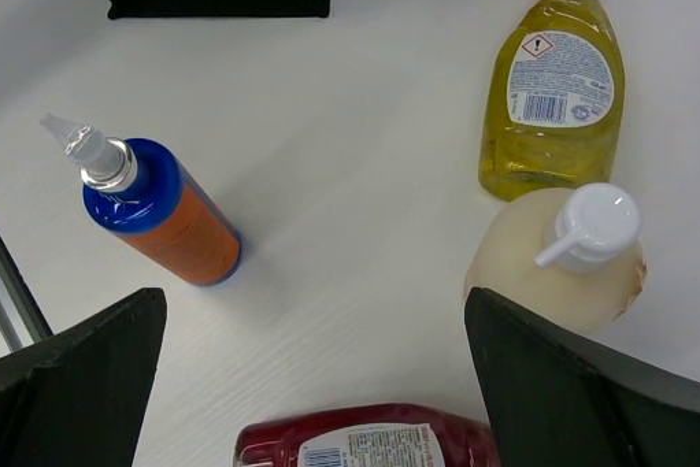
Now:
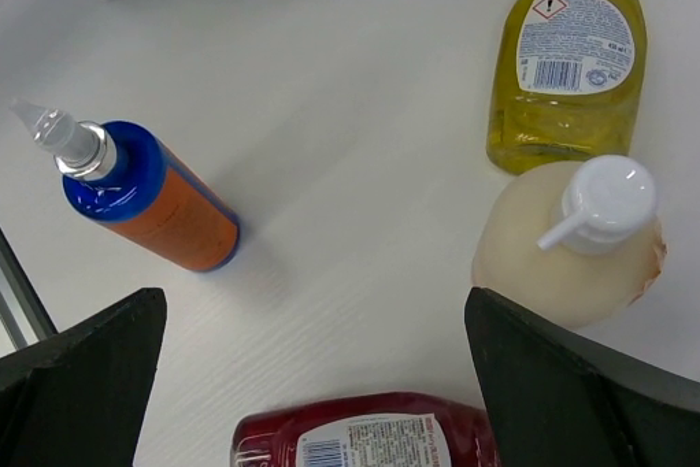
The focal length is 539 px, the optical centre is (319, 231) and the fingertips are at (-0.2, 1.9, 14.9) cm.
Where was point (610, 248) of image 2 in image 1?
[598, 267]
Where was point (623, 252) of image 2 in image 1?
[609, 271]
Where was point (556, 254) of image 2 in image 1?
[550, 272]
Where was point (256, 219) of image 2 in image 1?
[257, 237]
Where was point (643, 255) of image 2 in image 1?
[626, 274]
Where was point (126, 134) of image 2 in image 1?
[146, 151]
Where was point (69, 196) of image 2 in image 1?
[88, 207]
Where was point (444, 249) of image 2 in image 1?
[437, 269]
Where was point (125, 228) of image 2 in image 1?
[139, 240]
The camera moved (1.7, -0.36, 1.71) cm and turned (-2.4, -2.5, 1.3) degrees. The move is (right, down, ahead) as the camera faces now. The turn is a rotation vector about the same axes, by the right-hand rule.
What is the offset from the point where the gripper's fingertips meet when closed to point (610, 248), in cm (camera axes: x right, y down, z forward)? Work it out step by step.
In image 1: (598, 267)
Lens distortion: small
With the camera's turn undone = (598, 267) rotated by (2.4, 2.5, -1.3) degrees = (629, 238)
Parallax in x = 629 - 610 = 19 px
Pixels from centre = 629 - 319 = 310 px
Depth = (focal length · move right - pixels from centre · move ahead) / parallax = (539 · 1.7 - 310 · 1.71) / 19 = (916.3 - 530.1) / 19 = 386.2 / 19 = 20.3 cm
Right of the camera = (x - centre x) · depth / focal length = (610 - 319) · 20.3 / 539 = 11.0 cm
Down from the camera = (y - centre y) · depth / focal length = (248 - 231) · 20.3 / 539 = 0.6 cm
From the fingertips = (right, down, depth) - fingertips = (11.0, 0.6, 20.3) - (-0.2, 1.9, 14.9) = (11.2, -1.3, 5.4) cm
If I closed now, would that point be between the fingertips? no
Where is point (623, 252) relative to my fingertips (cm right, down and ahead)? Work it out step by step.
In image 1: (609, 271)
Lens distortion: small
With the camera's turn undone = (609, 271) rotated by (2.4, 2.5, -1.3) degrees = (640, 242)
Parallax in x = 640 - 623 = 17 px
Pixels from centre = 640 - 319 = 321 px
Depth = (focal length · move right - pixels from centre · move ahead) / parallax = (539 · 1.7 - 321 · 1.71) / 17 = (916.3 - 548.91) / 17 = 367.39 / 17 = 21.6 cm
Right of the camera ≈ 12.4 cm
Down from the camera ≈ 0.9 cm
From the fingertips = (right, down, depth) - fingertips = (12.4, 0.9, 21.6) - (-0.2, 1.9, 14.9) = (12.6, -1.0, 6.7) cm
If I closed now, would that point be between the fingertips? no
